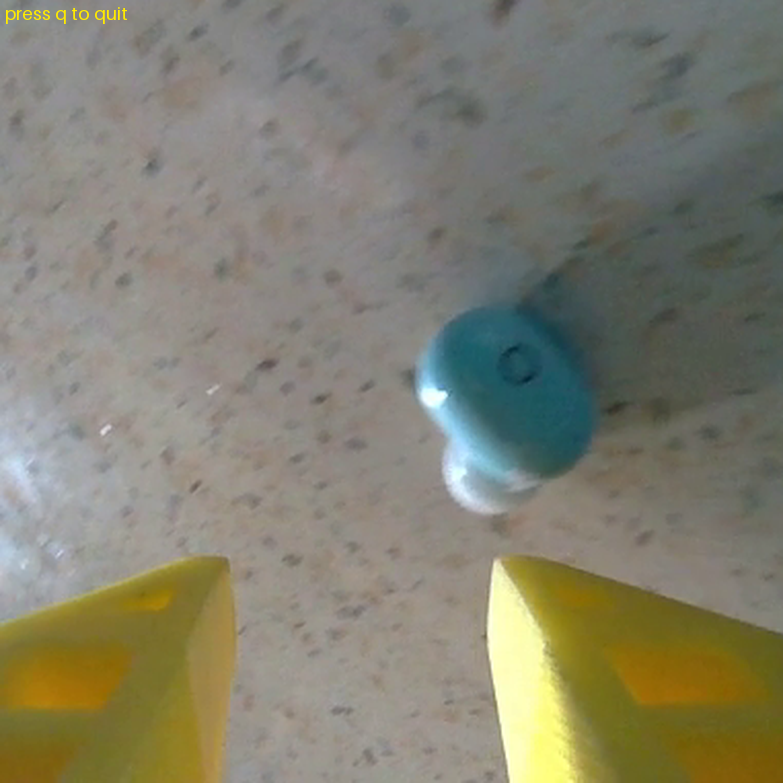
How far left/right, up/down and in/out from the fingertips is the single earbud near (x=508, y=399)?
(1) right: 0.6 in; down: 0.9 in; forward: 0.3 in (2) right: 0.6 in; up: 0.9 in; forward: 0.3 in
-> (2) right: 0.6 in; up: 0.9 in; forward: 0.3 in
